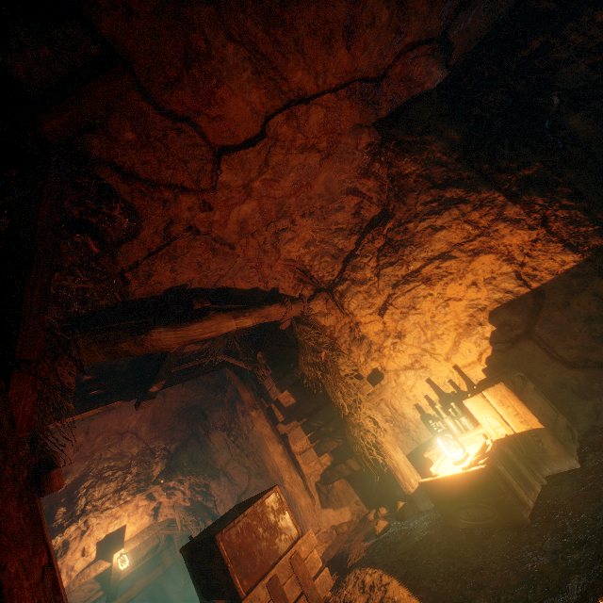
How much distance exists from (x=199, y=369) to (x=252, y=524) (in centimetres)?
349

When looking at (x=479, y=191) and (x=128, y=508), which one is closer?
(x=479, y=191)

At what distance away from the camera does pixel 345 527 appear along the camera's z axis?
5.57 m

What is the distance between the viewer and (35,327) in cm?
155

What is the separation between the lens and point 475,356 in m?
4.55

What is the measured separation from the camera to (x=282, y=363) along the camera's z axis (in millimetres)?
6605

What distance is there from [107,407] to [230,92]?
5.31 metres

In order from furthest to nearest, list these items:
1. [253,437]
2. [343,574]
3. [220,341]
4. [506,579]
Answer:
[253,437] > [220,341] > [343,574] > [506,579]

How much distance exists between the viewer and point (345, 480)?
6.14 m

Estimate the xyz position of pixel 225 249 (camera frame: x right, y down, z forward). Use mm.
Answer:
(-1105, -761, 4391)

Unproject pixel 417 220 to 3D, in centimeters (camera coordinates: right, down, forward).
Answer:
(171, -118, 442)

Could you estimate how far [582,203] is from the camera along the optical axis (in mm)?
3387

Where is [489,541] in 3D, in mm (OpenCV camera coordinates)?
(2005, 2558, 3217)

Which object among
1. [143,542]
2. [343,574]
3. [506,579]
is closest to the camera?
[506,579]

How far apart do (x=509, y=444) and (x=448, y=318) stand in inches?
70.2

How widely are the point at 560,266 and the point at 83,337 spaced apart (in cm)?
537

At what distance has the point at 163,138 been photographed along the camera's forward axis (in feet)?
8.53

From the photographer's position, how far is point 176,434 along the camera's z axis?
8.25 metres

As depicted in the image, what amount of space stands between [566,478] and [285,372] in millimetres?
4674

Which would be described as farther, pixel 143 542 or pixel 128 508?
pixel 143 542

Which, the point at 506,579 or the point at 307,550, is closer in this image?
the point at 506,579

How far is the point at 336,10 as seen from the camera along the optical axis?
258 cm

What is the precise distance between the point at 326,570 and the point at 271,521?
902 mm
